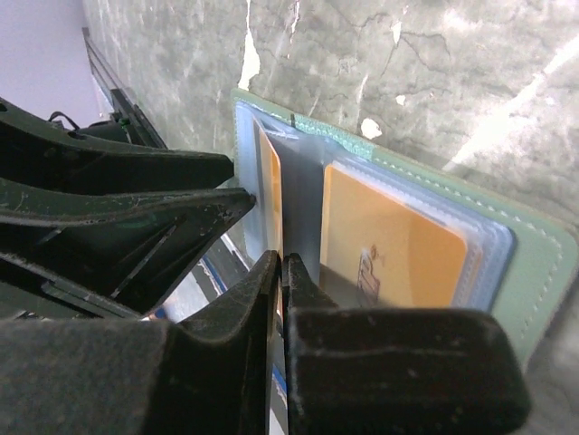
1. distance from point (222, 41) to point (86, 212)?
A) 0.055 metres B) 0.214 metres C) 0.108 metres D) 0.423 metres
C)
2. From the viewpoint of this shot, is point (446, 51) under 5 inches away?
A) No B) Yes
B)
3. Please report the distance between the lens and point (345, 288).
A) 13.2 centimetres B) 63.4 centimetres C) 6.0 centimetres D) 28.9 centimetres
A)
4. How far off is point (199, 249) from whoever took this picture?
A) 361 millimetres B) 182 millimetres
B)
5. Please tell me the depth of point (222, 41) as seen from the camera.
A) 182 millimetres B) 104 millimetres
A)
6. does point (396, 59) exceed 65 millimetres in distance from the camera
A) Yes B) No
A)
